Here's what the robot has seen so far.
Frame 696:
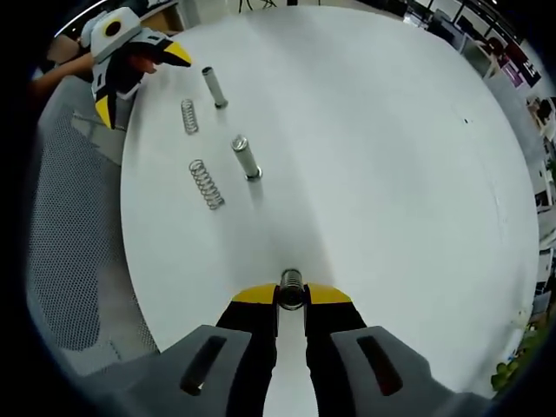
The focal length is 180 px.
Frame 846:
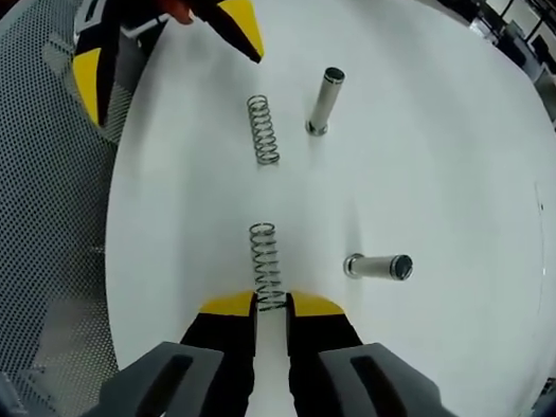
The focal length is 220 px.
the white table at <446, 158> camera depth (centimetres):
16
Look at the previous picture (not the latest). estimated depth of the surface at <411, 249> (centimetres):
14
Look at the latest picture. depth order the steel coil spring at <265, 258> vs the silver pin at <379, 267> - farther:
steel coil spring
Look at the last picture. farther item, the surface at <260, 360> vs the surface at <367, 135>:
surface at <367, 135>
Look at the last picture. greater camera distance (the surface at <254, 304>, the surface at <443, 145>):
surface at <443, 145>
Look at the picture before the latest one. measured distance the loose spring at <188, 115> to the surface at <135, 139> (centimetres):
10
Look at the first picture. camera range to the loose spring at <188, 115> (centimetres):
18
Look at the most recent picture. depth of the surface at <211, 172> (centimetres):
15
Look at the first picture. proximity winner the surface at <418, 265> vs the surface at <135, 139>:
surface at <418, 265>
